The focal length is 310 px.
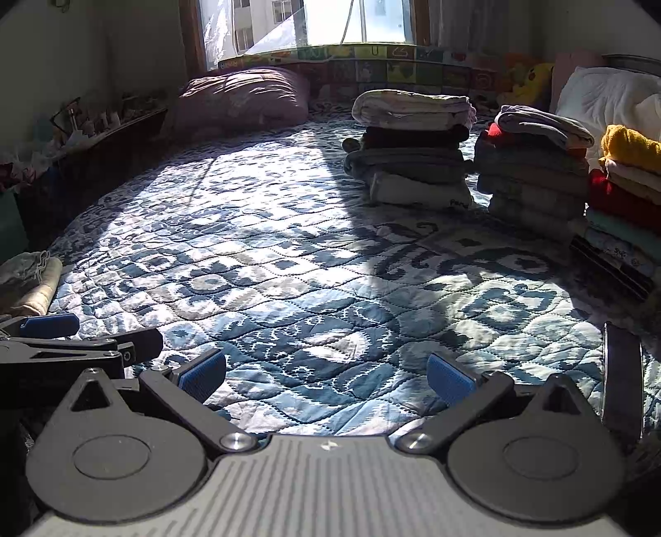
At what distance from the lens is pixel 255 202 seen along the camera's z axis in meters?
0.620

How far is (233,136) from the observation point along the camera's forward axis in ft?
4.089

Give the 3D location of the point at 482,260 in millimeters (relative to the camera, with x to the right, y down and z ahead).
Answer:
(232, -28, 420)

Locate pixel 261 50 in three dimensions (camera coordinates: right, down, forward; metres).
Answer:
(-0.393, -1.372, 1.439)

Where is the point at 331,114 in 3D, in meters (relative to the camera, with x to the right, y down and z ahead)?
(0.023, -0.839, 1.409)

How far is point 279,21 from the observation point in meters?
1.327

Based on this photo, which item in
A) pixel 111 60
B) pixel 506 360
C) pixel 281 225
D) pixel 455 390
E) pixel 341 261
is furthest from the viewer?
pixel 111 60

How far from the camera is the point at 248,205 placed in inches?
24.14

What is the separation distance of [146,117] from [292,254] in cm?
159.7

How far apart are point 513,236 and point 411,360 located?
339 millimetres

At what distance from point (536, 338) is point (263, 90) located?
1394mm

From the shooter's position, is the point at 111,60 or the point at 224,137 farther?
the point at 111,60

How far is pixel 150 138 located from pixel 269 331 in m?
1.673

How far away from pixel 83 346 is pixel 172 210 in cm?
65.0

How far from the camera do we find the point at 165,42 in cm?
138.4

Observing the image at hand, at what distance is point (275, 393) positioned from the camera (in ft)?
0.952

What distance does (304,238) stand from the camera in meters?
0.502

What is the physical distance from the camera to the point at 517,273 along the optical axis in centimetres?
38.9

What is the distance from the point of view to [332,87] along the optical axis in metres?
1.585

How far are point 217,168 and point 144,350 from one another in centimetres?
86.8

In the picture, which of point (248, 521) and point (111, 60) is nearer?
point (248, 521)

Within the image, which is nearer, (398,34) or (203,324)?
(203,324)

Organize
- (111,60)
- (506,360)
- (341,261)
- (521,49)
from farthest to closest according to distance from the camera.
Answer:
1. (111,60)
2. (521,49)
3. (341,261)
4. (506,360)
